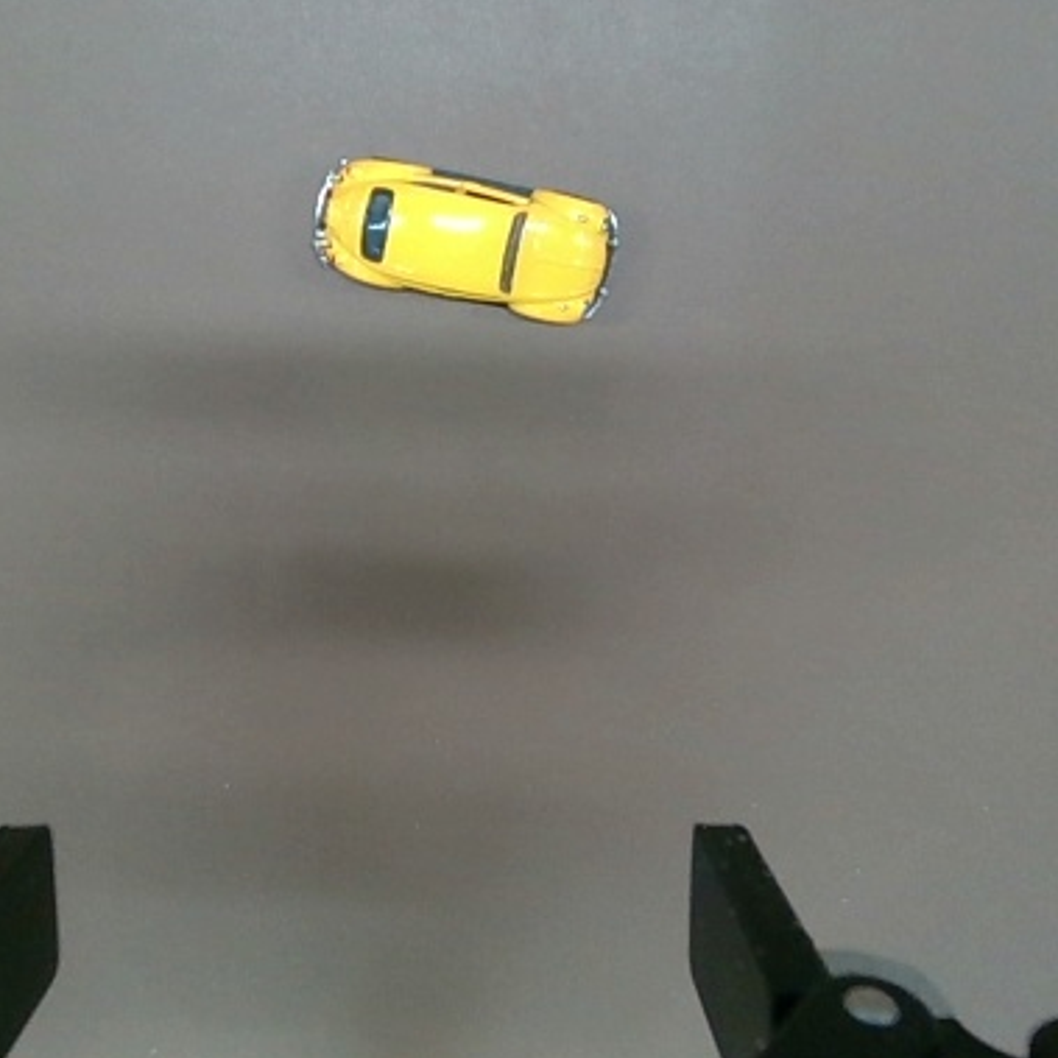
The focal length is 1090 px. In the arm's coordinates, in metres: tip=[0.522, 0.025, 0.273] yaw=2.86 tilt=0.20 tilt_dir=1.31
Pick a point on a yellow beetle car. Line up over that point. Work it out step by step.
Yellow beetle car: at (395, 224)
Going straight down, the gripper lands at: (413, 399)
Offset right in the image: about -0.004 m
Offset up in the image: about 0.071 m
Image right, in the arm's axes = (cos(yaw), sin(yaw)) = (cos(2.86), sin(2.86)) = (-0.961, 0.278)
Image up, in the arm's axes = (-sin(yaw), cos(yaw)) = (-0.278, -0.961)
Move = offset right * image right + offset up * image up = -0.004 * (-0.961, 0.278) + 0.071 * (-0.278, -0.961) = (-0.016, -0.069) m
New position = tip + move = (0.522, 0.025) + (-0.016, -0.069) = (0.506, -0.044) m
Distance to move = sqrt((-0.016)^2 + (-0.069)^2) = 0.071 m
Lined up to begin with (within 0.02 m)? 0.071 >= 0.02, so no
